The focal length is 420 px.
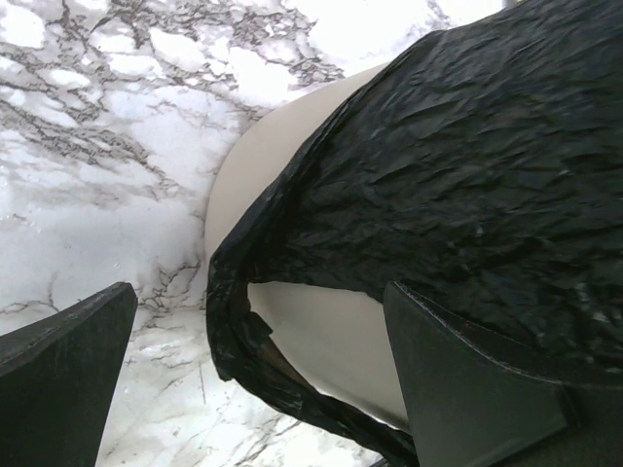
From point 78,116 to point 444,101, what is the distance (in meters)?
0.200

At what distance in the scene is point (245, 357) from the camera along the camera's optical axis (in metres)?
0.198

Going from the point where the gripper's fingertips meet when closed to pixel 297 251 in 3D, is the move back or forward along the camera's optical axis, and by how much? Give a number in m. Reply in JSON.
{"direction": "forward", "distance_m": 0.037}

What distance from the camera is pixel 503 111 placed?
12.3 cm

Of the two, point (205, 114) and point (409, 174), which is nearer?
point (409, 174)

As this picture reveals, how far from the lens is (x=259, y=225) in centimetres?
19.1

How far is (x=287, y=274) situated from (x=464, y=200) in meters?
0.089

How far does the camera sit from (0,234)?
20.6cm

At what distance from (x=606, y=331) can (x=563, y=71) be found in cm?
6.7

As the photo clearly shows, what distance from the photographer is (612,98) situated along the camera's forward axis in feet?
0.351

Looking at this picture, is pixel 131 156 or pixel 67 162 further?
pixel 131 156

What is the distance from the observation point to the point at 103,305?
0.116 m

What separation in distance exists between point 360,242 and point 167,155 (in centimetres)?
16.7

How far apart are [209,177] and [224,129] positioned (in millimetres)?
37

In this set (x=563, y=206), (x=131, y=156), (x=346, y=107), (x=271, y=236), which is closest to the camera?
(x=563, y=206)

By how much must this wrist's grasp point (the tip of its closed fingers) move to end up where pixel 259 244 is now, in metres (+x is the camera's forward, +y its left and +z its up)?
(0.050, 0.006, 0.015)

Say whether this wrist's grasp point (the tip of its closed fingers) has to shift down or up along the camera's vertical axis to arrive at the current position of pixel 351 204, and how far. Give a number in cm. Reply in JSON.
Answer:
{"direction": "up", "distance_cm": 3.1}

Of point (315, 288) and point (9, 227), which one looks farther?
point (9, 227)

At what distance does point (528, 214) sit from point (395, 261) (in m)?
0.045

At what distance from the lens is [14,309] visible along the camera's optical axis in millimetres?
210

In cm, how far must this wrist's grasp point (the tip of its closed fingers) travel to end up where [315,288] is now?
4.2

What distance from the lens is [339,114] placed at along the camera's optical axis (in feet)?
0.580

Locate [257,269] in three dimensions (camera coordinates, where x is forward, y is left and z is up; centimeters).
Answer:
(20.2, 2.6, -1.8)

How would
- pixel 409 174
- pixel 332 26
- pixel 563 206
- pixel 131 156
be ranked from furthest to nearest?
1. pixel 332 26
2. pixel 131 156
3. pixel 409 174
4. pixel 563 206

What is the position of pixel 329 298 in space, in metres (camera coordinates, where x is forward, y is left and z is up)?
(0.179, -0.007, -0.027)

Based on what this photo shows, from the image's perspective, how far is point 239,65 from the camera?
1.004 feet

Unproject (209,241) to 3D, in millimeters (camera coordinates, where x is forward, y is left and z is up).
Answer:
(282, 69, -6)
